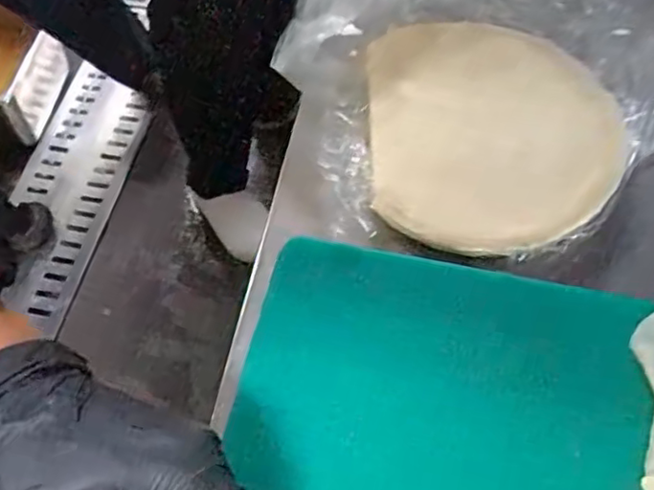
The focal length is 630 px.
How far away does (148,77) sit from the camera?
1.36 metres

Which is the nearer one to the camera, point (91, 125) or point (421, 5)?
point (421, 5)

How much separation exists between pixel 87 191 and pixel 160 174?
6.99 inches

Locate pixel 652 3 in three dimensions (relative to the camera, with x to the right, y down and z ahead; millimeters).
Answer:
(230, -171, 449)

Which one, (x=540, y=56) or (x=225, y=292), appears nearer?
(x=540, y=56)

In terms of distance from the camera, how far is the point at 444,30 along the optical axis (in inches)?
17.80

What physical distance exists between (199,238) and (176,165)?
7.25 inches

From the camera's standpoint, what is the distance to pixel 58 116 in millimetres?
1580

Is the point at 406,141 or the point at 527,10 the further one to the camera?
the point at 527,10

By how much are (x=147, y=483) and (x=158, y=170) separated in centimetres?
131.2

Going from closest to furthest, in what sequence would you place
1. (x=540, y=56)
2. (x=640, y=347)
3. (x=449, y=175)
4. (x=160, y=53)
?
1. (x=640, y=347)
2. (x=449, y=175)
3. (x=540, y=56)
4. (x=160, y=53)

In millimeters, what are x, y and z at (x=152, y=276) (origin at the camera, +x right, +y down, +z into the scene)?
(-391, 70, 1424)

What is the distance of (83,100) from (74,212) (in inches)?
12.57

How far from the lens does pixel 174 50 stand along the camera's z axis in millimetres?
1291

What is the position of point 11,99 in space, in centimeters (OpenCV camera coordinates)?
(-70.5, -32.7, 141.9)

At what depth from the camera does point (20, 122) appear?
57.40 inches

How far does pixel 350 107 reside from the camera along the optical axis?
42.6 centimetres

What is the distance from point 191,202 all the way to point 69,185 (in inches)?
12.30

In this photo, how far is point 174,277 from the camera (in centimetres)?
141.7

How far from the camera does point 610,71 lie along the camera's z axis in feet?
1.48

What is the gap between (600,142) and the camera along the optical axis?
1.285ft

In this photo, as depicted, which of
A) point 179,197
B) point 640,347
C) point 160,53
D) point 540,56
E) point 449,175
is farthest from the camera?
point 179,197

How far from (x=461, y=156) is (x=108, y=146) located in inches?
52.17
